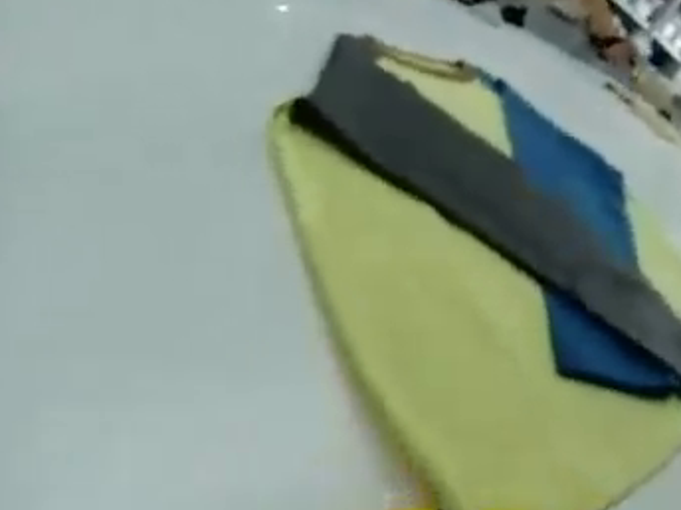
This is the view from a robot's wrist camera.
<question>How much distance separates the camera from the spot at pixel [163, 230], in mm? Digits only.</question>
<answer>170</answer>
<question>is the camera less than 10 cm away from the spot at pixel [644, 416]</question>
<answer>No.</answer>
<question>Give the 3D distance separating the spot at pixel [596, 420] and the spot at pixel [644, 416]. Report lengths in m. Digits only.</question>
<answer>0.041</answer>
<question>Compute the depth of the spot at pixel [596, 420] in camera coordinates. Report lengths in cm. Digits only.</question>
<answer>15.6</answer>
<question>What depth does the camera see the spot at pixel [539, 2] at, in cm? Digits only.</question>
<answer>128.8</answer>
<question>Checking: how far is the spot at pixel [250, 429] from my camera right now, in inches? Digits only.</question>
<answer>4.8</answer>
